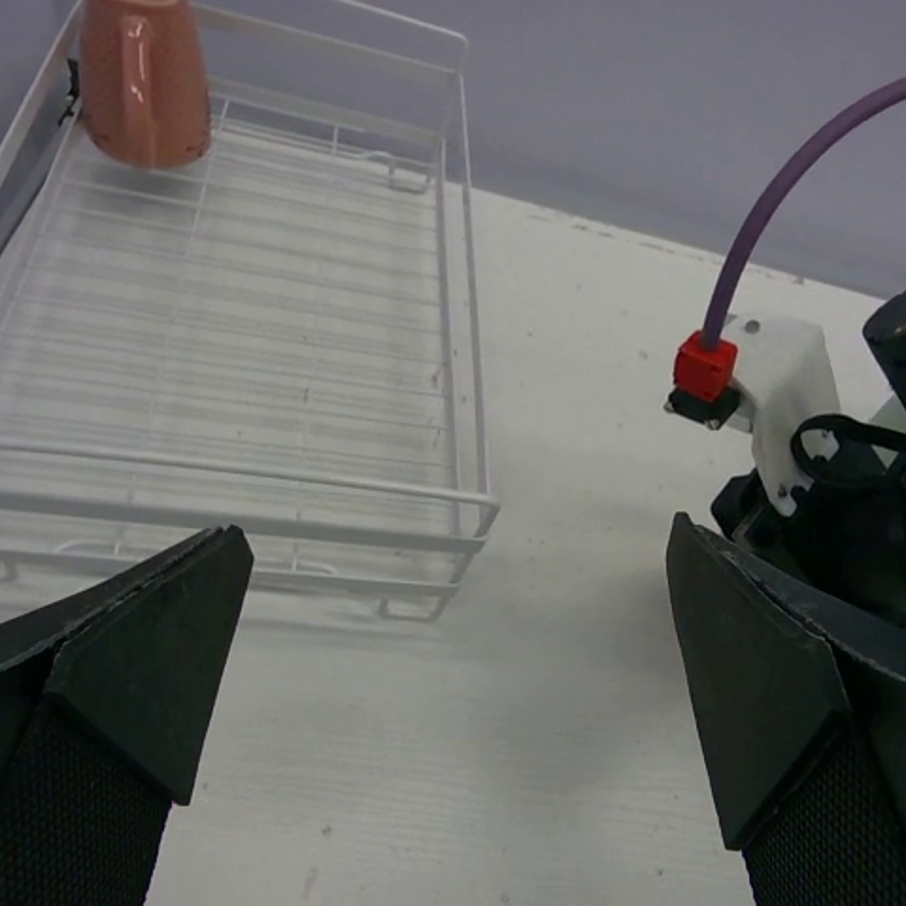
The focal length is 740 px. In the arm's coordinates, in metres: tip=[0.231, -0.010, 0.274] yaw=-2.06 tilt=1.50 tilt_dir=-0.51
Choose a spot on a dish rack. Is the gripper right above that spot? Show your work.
Dish rack: pixel (233, 338)
Where the gripper would land: (320, 832)
Error right in the image ≈ -0.097 m
Error up in the image ≈ 0.296 m
Image right, in the arm's axes = (cos(yaw), sin(yaw)) = (cos(-2.06), sin(-2.06)) = (-0.470, -0.883)
Image up, in the arm's axes = (-sin(yaw), cos(yaw)) = (0.883, -0.470)
Move = error right × image right + error up × image up = -0.097 × (-0.470, -0.883) + 0.296 × (0.883, -0.470) = (0.307, -0.053) m
Goal = tip + move = (0.231, -0.010) + (0.307, -0.053) = (0.538, -0.063) m
Distance to move = √(0.307² + (-0.053)²) = 0.312 m
Lined up (within 0.02 m)? 0.312 ≥ 0.02, so no
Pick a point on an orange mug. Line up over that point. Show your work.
Orange mug: pixel (144, 85)
Where the gripper would land: (320, 832)
Error right in the image ≈ -0.166 m
Error up in the image ≈ 0.371 m
Image right, in the arm's axes = (cos(yaw), sin(yaw)) = (cos(-2.06), sin(-2.06)) = (-0.470, -0.883)
Image up, in the arm's axes = (-sin(yaw), cos(yaw)) = (0.883, -0.470)
Move = error right × image right + error up × image up = -0.166 × (-0.470, -0.883) + 0.371 × (0.883, -0.470) = (0.406, -0.028) m
Goal = tip + move = (0.231, -0.010) + (0.406, -0.028) = (0.637, -0.038) m
Distance to move = √(0.406² + (-0.028)²) = 0.407 m
Lined up before the move (within 0.02 m)? 0.407 ≥ 0.02, so no
